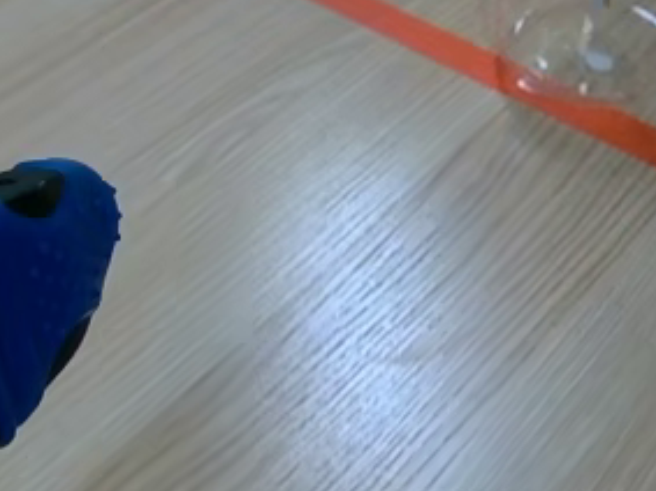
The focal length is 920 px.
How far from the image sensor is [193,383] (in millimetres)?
299

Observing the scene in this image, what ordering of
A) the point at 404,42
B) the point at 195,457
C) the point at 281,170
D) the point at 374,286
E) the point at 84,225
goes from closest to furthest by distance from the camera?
1. the point at 84,225
2. the point at 195,457
3. the point at 374,286
4. the point at 281,170
5. the point at 404,42

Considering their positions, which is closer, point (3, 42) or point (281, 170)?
point (281, 170)

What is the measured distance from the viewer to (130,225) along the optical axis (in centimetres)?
34.5

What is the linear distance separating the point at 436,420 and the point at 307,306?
61 mm

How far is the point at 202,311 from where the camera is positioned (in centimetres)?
31.7

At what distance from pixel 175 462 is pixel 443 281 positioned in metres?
0.10

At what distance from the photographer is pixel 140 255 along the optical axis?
0.34 meters

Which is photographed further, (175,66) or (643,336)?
(175,66)

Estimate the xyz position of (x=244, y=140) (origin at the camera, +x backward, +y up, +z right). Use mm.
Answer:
(-368, 43, -33)

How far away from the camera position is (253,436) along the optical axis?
285 mm

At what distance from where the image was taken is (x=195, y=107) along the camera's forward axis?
0.38m

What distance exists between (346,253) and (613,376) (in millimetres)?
100

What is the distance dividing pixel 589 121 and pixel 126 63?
0.664 ft

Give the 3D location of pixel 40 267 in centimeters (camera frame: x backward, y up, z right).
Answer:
(-9.8, -0.2, -3.0)

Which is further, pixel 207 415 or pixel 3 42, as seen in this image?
pixel 3 42

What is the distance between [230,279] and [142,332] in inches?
1.35

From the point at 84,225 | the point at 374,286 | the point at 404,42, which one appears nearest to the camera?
the point at 84,225

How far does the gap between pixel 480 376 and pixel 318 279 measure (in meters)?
0.07

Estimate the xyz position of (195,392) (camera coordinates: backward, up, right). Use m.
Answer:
(-0.298, -0.046, -0.041)

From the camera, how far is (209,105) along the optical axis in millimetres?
383

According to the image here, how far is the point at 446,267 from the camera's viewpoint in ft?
1.04

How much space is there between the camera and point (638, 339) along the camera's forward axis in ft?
0.95
